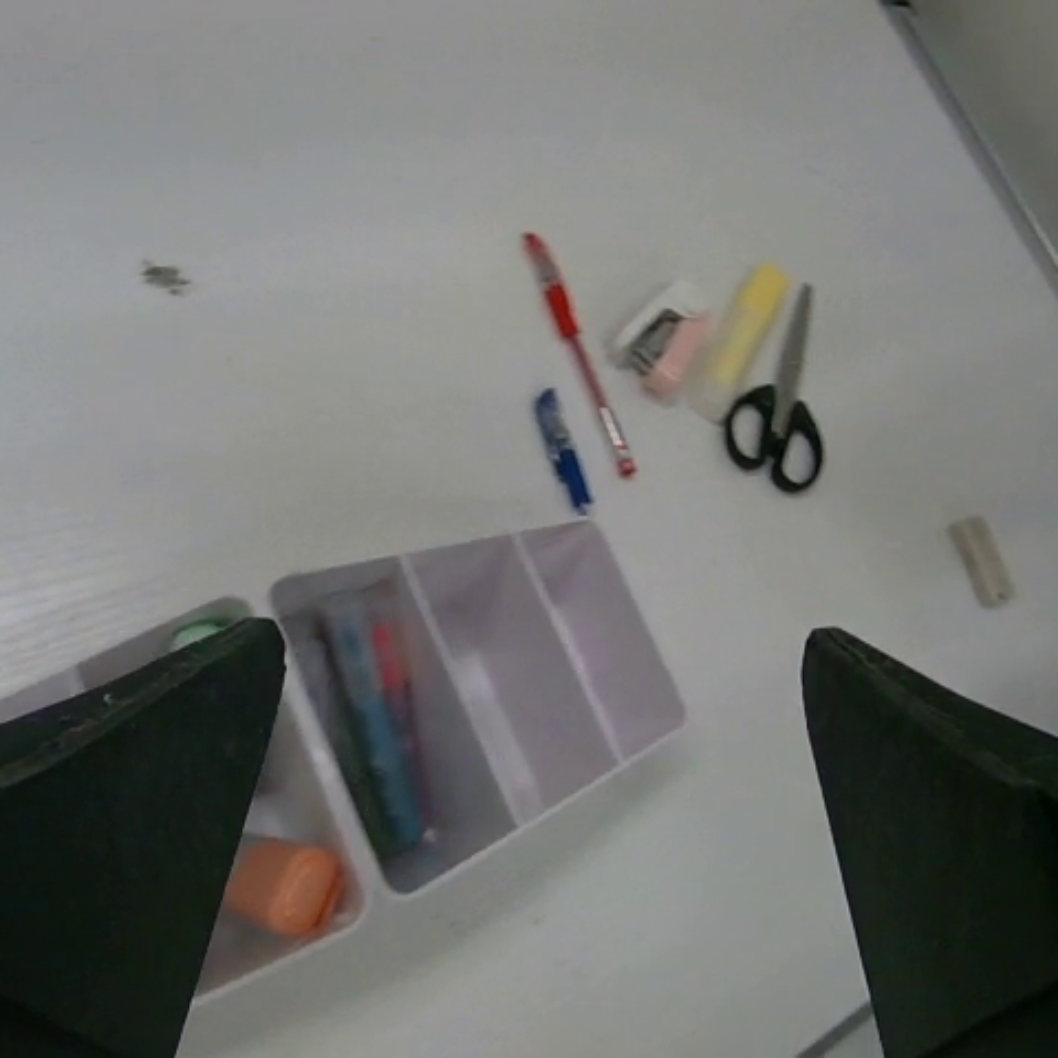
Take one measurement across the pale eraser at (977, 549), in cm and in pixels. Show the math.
True size ≈ 5.5 cm
Edge pixels: (963, 518), (1001, 603)
Size in the image = √((1001 - 963)² + (603 - 518)²) = 93 px
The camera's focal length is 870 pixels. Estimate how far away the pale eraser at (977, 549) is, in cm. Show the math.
Distance from the camera = focal length × true size / size in the image = 870 × 5.5 / 93 = 51.5 cm
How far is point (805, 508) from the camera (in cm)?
49.0
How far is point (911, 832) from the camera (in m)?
0.10
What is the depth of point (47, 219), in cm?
38.5
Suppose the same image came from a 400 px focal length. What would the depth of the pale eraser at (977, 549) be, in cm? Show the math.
Distance from the camera = focal length × true size / size in the image = 400 × 5.5 / 93 = 23.7 cm
